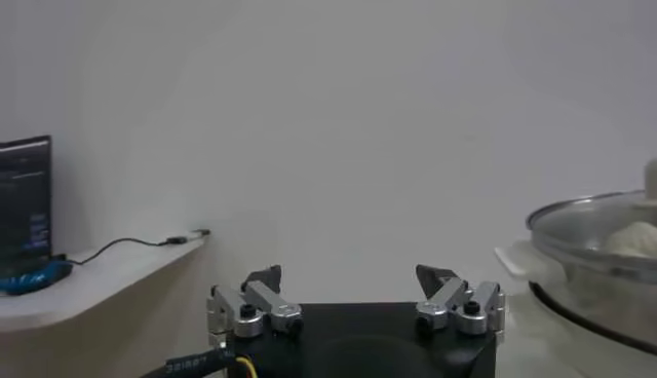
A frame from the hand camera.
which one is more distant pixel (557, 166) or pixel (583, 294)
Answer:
pixel (557, 166)
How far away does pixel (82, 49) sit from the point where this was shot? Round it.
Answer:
about 67 cm
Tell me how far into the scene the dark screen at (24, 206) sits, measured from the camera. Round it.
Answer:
about 68 cm
